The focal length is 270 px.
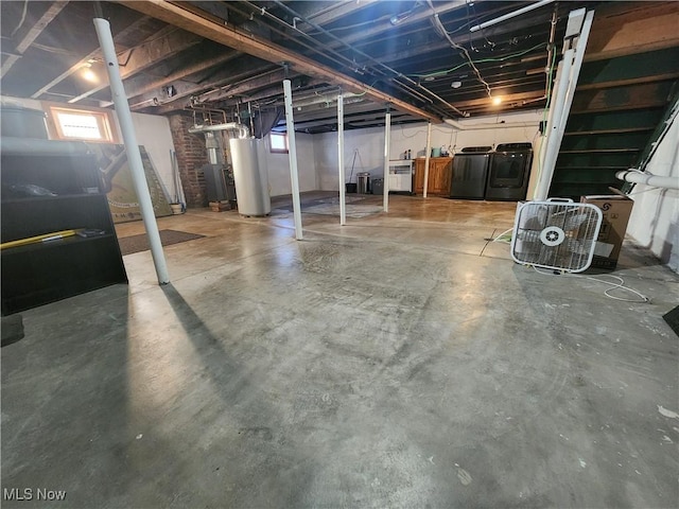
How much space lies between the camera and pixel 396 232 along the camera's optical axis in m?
4.23

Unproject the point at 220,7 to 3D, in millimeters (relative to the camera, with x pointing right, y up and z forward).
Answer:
(-1004, 2076, 2262)

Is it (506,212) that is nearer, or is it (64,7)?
(64,7)

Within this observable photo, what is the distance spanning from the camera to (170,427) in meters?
1.10

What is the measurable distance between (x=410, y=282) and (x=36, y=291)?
3106mm

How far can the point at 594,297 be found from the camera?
2.04 meters

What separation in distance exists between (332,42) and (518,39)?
2.12 metres

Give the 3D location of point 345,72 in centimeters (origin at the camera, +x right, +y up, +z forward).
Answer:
(8, 247, 365)

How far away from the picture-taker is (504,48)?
10.9ft

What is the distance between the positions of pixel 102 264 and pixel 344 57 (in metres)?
3.44

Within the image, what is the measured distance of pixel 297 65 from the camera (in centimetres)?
308

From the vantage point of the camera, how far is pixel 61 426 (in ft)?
3.66

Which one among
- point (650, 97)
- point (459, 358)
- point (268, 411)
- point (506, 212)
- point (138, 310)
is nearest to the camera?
point (268, 411)

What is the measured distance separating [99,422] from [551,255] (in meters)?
3.37

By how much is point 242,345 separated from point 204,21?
8.33ft

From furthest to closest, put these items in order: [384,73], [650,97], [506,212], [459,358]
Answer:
[506,212] → [384,73] → [650,97] → [459,358]

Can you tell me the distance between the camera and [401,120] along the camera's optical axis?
847 cm

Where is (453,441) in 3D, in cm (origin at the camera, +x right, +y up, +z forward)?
(43, -70, 101)

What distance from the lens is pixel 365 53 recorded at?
3389 millimetres

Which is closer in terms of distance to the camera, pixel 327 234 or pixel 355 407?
pixel 355 407

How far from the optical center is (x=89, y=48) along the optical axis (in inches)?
132

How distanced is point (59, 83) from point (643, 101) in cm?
841

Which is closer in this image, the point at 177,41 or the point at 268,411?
the point at 268,411
